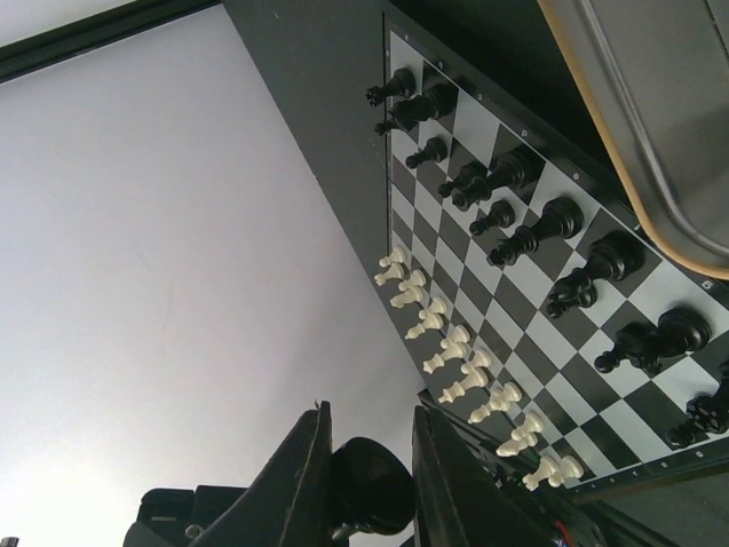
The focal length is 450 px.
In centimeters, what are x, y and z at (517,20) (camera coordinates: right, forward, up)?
(6.7, 19.6, 11.1)

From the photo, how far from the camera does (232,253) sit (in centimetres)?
69.5

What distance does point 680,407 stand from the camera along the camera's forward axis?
20.2 centimetres

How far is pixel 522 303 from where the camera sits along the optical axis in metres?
0.278

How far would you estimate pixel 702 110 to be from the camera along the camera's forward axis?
12.4 centimetres

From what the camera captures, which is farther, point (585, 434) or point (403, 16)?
point (585, 434)

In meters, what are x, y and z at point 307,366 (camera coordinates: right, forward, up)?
(-0.091, 0.715, -0.149)

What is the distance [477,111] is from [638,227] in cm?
9.6

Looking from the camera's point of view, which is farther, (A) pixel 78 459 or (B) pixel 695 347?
(A) pixel 78 459

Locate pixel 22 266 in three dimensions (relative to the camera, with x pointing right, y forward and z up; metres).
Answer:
(-0.492, 0.631, 0.011)

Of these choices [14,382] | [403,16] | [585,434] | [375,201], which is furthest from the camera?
[14,382]

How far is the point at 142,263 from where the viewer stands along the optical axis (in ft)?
2.188

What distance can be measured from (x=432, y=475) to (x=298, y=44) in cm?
46.6

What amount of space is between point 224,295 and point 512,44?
22.81 inches

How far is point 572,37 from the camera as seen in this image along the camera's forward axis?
11.6 centimetres

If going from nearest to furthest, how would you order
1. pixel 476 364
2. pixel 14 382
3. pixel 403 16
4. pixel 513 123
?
pixel 513 123 < pixel 403 16 < pixel 476 364 < pixel 14 382

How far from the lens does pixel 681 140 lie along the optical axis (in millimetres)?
122

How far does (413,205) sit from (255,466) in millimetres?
536

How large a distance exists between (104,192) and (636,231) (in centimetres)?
69.9

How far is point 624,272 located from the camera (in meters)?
0.187

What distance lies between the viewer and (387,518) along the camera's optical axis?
0.089m

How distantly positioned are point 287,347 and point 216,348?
10.8 cm

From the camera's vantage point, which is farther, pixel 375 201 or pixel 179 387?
pixel 179 387
